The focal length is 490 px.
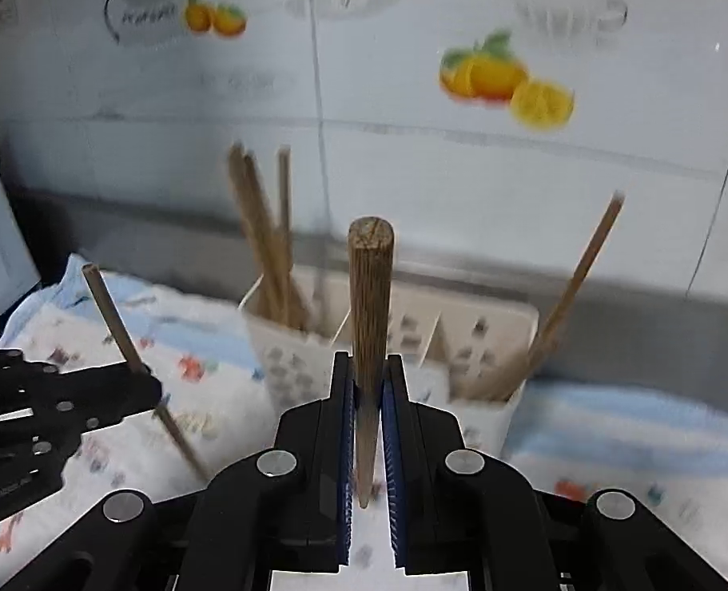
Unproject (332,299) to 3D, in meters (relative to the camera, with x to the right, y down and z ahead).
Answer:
(-0.024, 0.003, 0.371)

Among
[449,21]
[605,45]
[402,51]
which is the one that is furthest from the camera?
[402,51]

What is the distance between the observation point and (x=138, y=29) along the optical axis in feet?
1.254

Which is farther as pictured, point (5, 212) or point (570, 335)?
point (5, 212)

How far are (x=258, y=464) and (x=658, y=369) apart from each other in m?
0.421

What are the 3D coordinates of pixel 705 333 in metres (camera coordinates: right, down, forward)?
(0.293, 0.040, 0.350)

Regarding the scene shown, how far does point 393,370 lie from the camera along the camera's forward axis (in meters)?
0.119

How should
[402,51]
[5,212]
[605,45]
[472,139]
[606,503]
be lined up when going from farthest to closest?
[5,212] > [472,139] > [402,51] > [605,45] > [606,503]

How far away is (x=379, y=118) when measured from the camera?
369 mm

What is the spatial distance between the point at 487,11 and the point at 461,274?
211 mm

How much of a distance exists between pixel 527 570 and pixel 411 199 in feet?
1.204

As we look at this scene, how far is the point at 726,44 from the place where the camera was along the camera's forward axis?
23.5 centimetres

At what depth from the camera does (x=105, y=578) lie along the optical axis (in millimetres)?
53

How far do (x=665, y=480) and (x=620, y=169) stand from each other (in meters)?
0.264

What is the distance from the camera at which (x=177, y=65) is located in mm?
395

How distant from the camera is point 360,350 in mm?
106

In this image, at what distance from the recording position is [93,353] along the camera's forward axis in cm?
49.6

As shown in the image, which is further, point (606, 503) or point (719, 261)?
point (719, 261)

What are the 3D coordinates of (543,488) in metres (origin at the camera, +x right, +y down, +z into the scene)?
(0.144, 0.159, 0.360)

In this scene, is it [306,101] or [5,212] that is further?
[5,212]

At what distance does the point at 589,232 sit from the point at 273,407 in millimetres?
299

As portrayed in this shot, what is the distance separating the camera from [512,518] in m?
0.068

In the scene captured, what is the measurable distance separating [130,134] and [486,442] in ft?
1.500
